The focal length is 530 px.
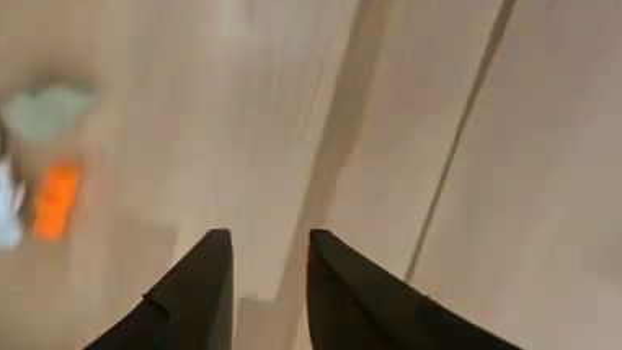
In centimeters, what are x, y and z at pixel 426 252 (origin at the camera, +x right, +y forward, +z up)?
(4.1, 20.4, -2.8)

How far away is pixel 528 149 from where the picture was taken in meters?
0.193

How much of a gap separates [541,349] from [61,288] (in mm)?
191

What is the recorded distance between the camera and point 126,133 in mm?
194

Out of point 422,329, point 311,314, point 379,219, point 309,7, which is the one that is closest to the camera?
point 422,329

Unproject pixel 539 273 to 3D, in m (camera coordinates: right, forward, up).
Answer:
(0.081, 0.205, -0.035)

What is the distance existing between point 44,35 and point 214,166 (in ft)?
0.260

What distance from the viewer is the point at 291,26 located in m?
0.183

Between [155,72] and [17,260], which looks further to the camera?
[17,260]

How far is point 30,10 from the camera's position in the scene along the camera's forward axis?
0.182 meters

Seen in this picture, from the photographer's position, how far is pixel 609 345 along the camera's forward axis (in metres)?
0.213

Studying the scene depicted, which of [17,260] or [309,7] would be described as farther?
[17,260]

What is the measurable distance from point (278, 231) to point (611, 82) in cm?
12.1

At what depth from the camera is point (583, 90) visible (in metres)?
0.187

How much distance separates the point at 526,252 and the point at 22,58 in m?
0.198

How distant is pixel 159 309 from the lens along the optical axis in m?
0.070

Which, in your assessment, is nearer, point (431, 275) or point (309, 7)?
point (309, 7)

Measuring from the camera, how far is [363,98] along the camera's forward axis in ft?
0.621

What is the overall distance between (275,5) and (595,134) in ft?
0.375

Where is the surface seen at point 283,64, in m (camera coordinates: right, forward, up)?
(-0.010, 0.186, 0.038)

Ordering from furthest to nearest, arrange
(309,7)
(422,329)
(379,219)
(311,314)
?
1. (379,219)
2. (309,7)
3. (311,314)
4. (422,329)

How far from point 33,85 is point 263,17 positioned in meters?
0.091

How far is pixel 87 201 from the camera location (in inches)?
7.94
